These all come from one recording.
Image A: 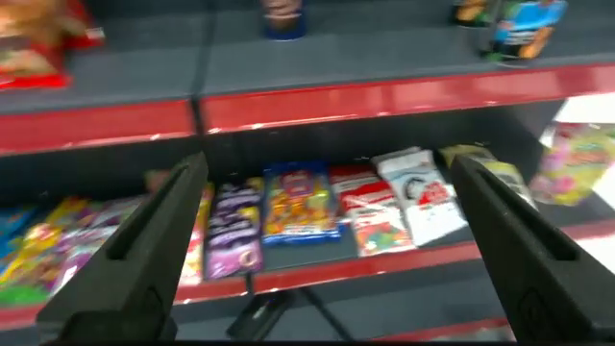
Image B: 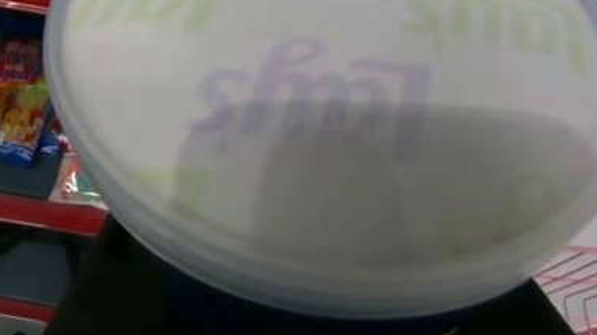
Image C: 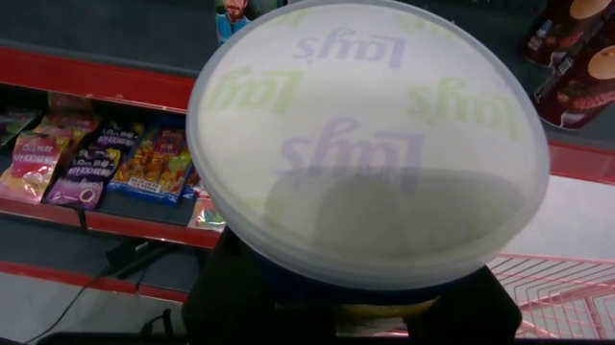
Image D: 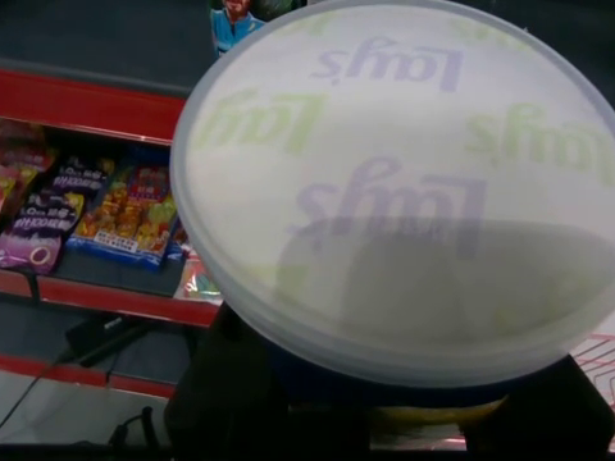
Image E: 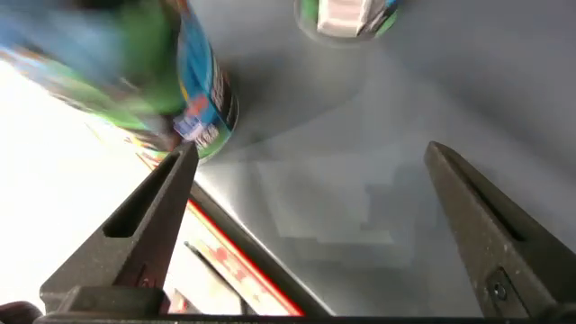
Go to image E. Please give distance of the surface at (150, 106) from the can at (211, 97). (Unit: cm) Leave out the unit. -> 3.4
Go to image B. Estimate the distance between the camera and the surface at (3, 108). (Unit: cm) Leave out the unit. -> 66.8
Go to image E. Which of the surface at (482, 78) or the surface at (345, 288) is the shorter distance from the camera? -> surface at (345, 288)
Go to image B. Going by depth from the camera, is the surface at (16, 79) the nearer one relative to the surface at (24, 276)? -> yes
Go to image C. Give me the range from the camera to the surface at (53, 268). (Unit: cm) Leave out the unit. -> 98.4
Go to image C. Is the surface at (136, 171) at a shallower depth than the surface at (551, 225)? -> yes
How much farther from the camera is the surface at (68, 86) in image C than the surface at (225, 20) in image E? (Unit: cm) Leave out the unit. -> 15.6
